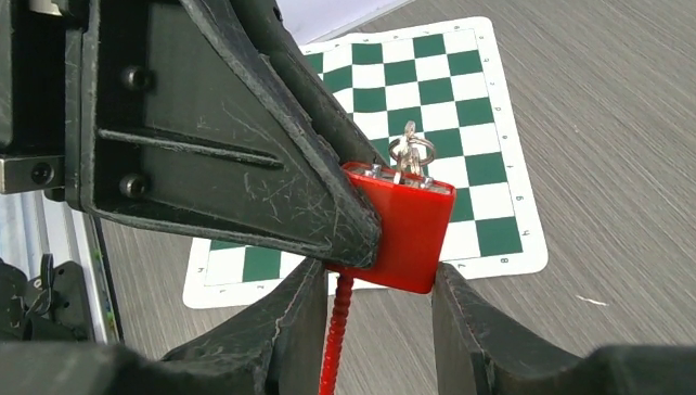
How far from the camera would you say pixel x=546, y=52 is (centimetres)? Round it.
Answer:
51
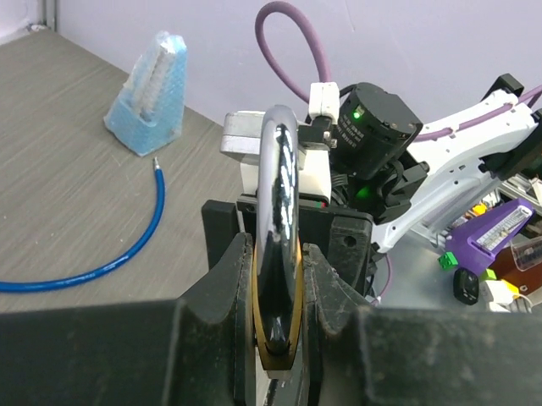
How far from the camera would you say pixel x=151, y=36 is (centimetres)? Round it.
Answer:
79
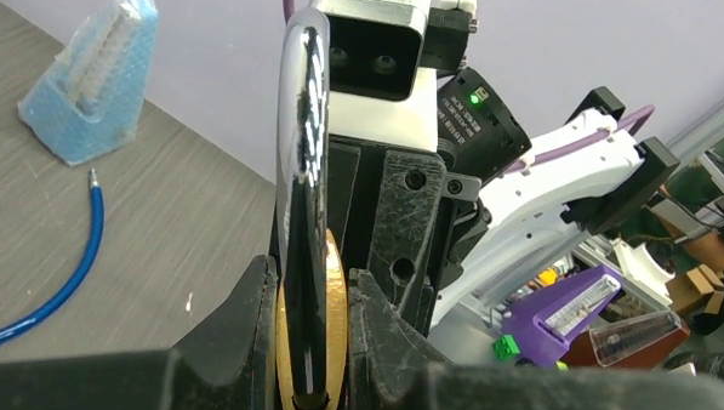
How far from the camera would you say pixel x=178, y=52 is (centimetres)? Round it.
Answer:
77
